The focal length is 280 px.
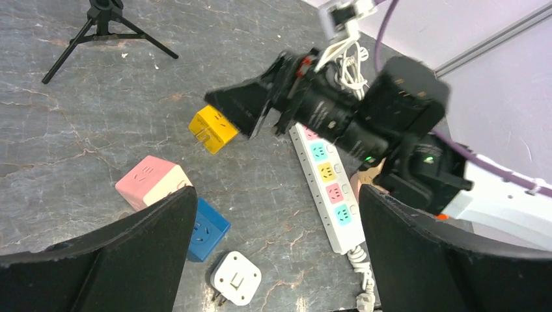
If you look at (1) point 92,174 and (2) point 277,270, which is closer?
(1) point 92,174

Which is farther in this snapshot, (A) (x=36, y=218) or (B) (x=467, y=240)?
(A) (x=36, y=218)

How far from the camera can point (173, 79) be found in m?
0.46

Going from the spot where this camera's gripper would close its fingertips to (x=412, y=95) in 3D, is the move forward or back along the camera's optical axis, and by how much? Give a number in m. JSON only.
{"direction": "forward", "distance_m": 0.089}

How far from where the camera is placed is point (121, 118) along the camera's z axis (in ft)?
1.31

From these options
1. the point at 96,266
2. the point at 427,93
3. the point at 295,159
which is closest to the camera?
the point at 96,266

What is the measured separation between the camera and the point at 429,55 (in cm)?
93.3

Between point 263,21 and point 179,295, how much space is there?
54.3cm

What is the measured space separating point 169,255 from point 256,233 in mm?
349

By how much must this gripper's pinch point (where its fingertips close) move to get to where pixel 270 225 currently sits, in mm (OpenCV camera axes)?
(-15, 95, 318)

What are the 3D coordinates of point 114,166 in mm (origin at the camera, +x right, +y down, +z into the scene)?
(-222, 12, 375)

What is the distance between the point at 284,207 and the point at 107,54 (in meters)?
0.37

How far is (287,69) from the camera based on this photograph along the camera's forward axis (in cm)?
26.2

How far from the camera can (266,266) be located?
442mm

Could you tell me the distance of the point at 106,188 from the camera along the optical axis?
1.190 ft

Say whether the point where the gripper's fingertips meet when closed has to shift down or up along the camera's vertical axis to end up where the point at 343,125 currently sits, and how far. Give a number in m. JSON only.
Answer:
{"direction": "up", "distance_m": 0.052}

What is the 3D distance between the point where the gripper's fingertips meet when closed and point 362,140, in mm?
179

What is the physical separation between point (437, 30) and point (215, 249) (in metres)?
0.88

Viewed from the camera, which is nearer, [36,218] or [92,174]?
[36,218]

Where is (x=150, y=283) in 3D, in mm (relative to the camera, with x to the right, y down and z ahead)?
(-44, 43, 94)

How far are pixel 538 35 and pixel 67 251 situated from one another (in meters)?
1.10

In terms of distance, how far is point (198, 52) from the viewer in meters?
0.50

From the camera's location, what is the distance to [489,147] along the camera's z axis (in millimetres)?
827

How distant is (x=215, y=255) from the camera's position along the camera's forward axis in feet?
1.33

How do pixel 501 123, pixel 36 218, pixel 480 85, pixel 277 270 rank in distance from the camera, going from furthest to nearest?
pixel 480 85 → pixel 501 123 → pixel 277 270 → pixel 36 218

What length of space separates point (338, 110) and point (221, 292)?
11.15 inches

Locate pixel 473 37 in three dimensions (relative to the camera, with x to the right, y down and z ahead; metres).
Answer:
(0.599, -0.371, 0.863)
